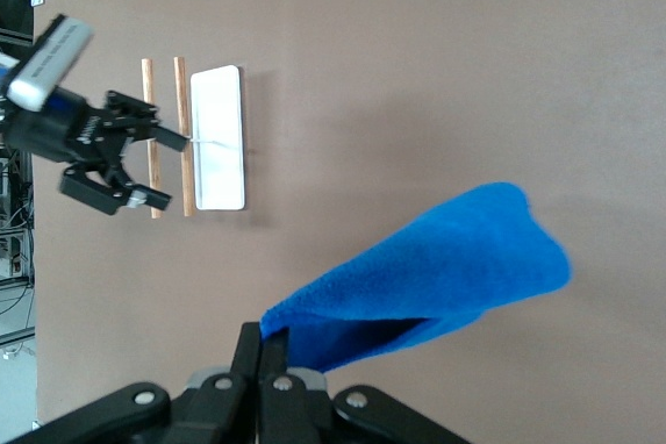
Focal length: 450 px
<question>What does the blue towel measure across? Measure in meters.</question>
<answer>0.045 metres</answer>
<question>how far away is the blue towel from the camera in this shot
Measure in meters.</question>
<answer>0.197 metres</answer>
